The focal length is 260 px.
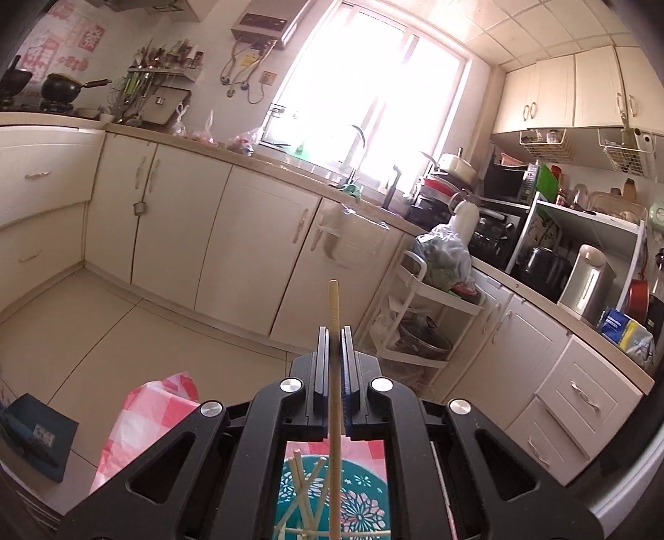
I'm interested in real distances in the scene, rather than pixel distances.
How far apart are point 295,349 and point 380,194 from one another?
109.4cm

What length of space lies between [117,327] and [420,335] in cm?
138.3

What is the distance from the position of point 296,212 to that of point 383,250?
0.423m

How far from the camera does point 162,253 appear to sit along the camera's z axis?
1.025 meters

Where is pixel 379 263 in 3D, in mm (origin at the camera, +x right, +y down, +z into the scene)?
(227, -30, 1155)

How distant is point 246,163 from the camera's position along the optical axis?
0.946 meters

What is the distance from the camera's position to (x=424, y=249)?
37.42 inches

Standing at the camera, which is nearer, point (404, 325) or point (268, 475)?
point (268, 475)

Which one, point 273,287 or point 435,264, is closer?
point 435,264

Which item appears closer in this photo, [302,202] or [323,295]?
[302,202]

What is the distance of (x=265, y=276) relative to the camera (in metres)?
1.115

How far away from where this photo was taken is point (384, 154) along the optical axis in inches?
62.16

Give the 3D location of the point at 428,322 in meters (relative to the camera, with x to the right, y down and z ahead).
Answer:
(0.463, 0.246, 1.129)

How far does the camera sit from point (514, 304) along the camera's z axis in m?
0.836

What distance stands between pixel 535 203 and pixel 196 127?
1.992 m

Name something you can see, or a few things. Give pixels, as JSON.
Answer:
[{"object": "teal cut-out basket", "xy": [360, 490]}, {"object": "dark box", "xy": [33, 432]}, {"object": "white trolley rack", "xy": [435, 299]}, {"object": "wooden chopstick", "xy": [333, 307]}]

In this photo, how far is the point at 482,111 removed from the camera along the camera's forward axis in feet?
4.537

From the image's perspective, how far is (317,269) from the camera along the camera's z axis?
112.9cm
